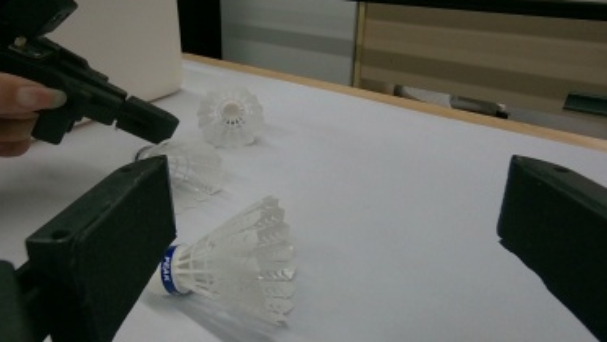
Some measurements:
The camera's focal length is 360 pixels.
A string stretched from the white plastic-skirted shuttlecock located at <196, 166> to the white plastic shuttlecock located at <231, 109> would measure 3.1 inches.
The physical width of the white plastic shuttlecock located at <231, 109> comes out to 2.5 inches.
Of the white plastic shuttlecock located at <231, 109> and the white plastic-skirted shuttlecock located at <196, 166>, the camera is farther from the white plastic shuttlecock.
